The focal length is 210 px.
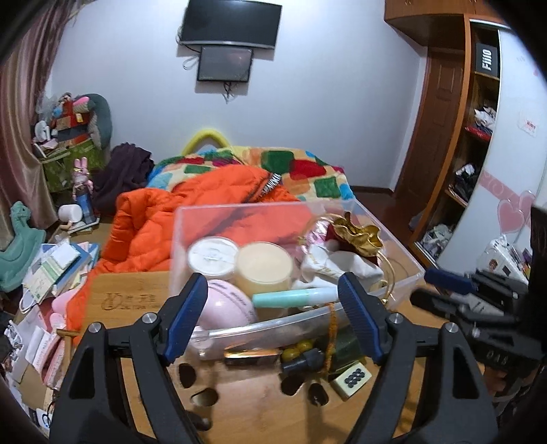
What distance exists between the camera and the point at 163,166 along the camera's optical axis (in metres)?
0.882

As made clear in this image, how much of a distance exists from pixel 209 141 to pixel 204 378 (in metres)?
1.723

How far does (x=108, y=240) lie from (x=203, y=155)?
29.80 inches

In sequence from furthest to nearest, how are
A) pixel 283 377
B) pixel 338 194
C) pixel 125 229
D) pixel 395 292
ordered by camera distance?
pixel 338 194
pixel 125 229
pixel 395 292
pixel 283 377

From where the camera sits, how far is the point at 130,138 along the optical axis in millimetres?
1357

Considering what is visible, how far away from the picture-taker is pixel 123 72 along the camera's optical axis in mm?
1015

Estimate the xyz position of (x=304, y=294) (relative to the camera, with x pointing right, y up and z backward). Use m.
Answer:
(0.025, -0.060, -0.162)

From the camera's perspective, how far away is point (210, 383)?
0.473 ft

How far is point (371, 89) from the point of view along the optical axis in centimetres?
161.8

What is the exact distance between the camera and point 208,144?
5.278ft

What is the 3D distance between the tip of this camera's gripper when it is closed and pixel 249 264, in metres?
0.059

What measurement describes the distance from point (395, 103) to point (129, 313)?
2.556 m

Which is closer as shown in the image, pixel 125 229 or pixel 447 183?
pixel 125 229

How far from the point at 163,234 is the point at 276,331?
243 millimetres

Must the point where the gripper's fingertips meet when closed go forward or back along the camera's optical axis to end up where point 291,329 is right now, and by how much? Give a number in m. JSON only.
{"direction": "forward", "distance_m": 0.027}

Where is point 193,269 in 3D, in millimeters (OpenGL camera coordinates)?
(-90, -55, -219)

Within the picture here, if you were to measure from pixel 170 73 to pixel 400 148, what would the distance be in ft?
8.273

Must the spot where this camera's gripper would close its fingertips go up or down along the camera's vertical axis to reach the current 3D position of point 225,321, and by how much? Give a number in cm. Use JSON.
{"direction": "down", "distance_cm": 4.5}

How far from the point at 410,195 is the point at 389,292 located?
244.0 centimetres

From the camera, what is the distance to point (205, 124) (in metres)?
1.521

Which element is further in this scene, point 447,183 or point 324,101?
point 324,101

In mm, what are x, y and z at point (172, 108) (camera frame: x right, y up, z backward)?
(-802, 891, -1355)

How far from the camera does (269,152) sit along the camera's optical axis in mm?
987

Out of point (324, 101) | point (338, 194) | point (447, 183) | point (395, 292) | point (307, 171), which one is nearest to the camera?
point (395, 292)

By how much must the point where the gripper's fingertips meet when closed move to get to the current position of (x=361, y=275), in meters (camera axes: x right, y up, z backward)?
(0.077, -0.013, -0.037)

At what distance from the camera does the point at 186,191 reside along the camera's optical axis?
375 mm

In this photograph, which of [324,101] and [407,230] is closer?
[324,101]
